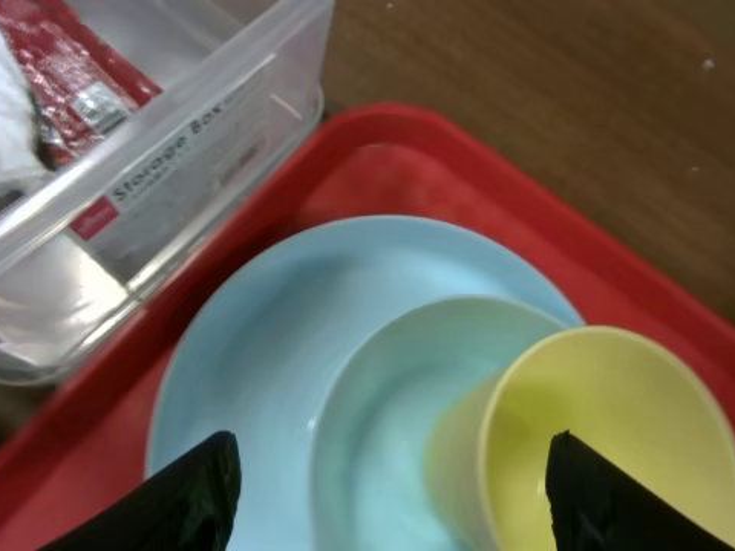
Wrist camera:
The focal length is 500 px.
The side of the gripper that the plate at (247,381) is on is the left.
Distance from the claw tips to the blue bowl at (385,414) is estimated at 112 millimeters.
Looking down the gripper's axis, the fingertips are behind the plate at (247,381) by 89 millimeters.
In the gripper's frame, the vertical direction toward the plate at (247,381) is down.
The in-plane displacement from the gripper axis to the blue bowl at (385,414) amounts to 4 millimeters to the left and 66 millimeters down.
